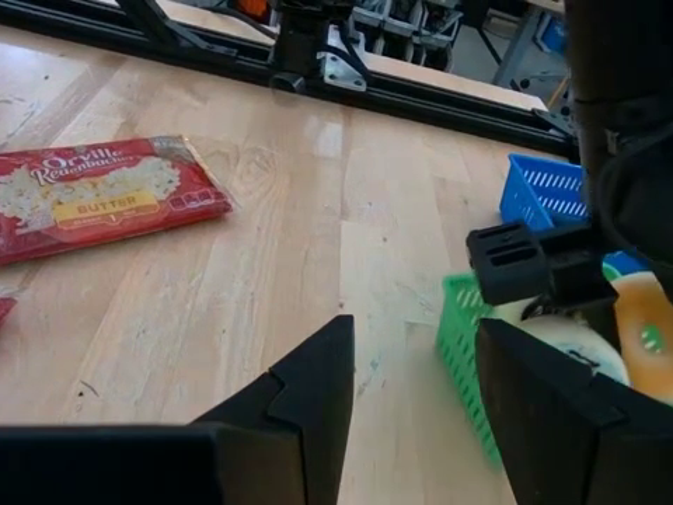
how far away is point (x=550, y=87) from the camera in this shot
313 cm
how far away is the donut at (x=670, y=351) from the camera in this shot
24 cm
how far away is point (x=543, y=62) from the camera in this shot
341 cm
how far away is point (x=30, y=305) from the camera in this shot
27 cm
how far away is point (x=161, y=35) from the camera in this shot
49 cm
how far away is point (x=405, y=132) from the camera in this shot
52 cm
